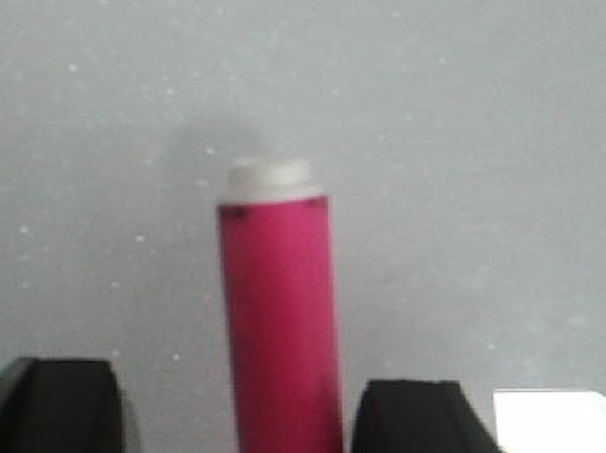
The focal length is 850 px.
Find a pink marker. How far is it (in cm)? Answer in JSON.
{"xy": [276, 254], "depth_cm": 10.4}
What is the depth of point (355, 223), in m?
0.127
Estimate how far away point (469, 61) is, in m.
0.127
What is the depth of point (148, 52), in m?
0.123
